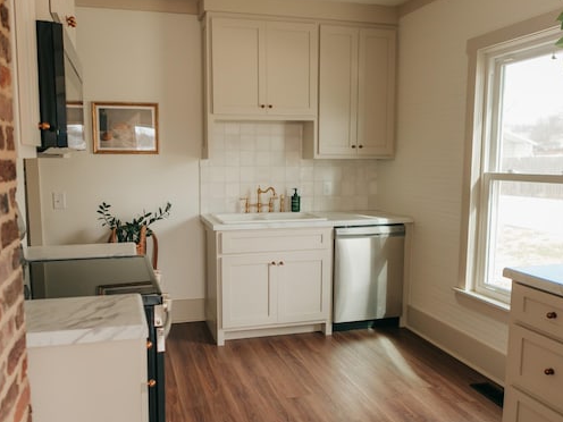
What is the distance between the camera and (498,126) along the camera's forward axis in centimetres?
309

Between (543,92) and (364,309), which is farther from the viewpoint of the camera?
(364,309)

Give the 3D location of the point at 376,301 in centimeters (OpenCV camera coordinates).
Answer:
(73, 69, 381)

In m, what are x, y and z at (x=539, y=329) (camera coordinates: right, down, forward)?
(0.97, 0.45, 1.89)

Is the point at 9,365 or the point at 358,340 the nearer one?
the point at 9,365

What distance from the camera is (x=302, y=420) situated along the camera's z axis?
251 centimetres

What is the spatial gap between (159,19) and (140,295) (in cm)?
272

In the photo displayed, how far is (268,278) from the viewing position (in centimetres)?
353

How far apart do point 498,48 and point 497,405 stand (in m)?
2.03

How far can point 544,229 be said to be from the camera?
2780 mm

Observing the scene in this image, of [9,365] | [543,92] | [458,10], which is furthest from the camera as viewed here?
[458,10]

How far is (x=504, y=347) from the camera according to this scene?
2.94 metres

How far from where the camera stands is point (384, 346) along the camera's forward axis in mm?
3525

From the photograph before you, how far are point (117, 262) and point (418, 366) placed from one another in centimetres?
203

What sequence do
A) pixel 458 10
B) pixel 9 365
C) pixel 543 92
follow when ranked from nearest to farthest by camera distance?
pixel 9 365 < pixel 543 92 < pixel 458 10

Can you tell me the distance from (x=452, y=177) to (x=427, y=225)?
1.48 feet

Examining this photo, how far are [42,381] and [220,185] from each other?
272cm

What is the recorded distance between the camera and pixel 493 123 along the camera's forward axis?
311 cm

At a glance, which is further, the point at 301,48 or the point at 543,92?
the point at 301,48

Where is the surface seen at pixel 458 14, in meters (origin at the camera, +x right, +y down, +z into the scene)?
(1.15, -1.29, 3.30)

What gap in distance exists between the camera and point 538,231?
2.82 metres

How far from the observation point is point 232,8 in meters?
3.55

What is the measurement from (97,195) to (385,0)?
263 cm
